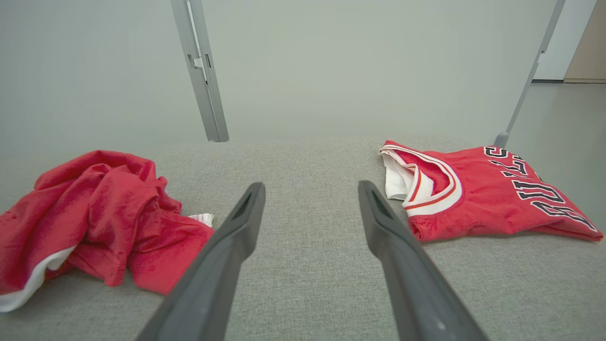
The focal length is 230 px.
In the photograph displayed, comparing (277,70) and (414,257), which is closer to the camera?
(414,257)

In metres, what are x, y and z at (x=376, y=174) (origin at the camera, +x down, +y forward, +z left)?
(0.005, 0.337, -0.107)

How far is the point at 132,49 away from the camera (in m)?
0.638

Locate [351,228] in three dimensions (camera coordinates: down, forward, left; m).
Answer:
(0.061, 0.250, -0.053)

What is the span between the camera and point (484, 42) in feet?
2.103

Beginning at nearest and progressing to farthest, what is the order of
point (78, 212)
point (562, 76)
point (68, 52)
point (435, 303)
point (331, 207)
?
point (435, 303)
point (78, 212)
point (331, 207)
point (68, 52)
point (562, 76)

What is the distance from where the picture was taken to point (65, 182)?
7.89 inches

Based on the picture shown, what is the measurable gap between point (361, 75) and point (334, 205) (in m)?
0.536

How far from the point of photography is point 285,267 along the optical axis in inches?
8.43

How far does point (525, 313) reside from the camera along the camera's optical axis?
0.581ft

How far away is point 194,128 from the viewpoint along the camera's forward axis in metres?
0.766

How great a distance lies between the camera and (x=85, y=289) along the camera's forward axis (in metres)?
0.198

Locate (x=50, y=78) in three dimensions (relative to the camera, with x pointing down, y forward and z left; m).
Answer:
(-0.283, 0.667, 0.766)

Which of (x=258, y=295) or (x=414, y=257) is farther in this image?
(x=258, y=295)

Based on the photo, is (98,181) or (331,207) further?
(331,207)

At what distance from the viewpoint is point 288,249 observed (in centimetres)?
23.0

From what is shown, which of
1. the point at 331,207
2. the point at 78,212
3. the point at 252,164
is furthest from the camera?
the point at 252,164

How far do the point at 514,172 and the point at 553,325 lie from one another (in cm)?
20.1

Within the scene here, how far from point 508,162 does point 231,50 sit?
669 mm

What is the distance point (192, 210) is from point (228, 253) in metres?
0.233

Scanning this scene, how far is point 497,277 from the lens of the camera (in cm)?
20.3

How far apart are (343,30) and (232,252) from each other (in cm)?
69.6

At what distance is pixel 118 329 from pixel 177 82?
68.4 centimetres
